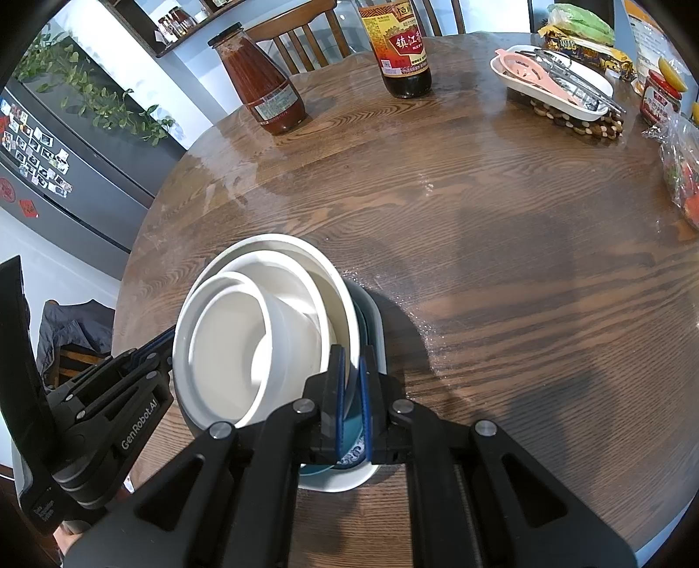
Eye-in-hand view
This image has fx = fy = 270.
depth of the plate @ (341, 478)
Answer:
The camera is 135 millimetres from the plate @ (341, 478).
How far off is the spot at (539, 431) from whoever took this picture?
Answer:
Maybe 121 millimetres.
How far back from the lens is the bowls @ (236, 349)?
Answer:
Maybe 164 millimetres.
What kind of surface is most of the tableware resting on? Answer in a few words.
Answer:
A brown wooden table
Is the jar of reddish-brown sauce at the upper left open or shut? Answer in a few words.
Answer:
Shut, with its lid on
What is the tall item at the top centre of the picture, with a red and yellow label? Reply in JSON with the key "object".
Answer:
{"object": "bottle"}
